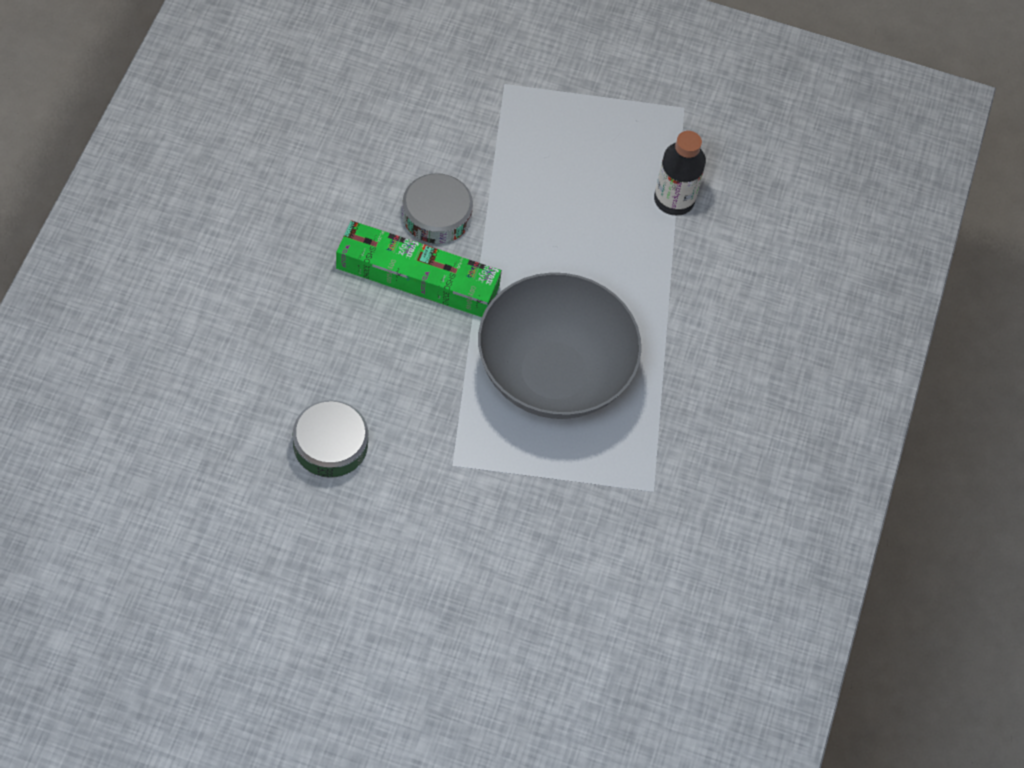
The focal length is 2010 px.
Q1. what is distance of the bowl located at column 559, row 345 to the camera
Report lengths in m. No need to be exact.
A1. 2.4

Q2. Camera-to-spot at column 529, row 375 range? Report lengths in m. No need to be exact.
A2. 2.4

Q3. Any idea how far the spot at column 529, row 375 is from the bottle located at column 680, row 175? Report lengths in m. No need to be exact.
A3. 0.3

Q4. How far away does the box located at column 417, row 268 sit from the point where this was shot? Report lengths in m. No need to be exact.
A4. 2.4

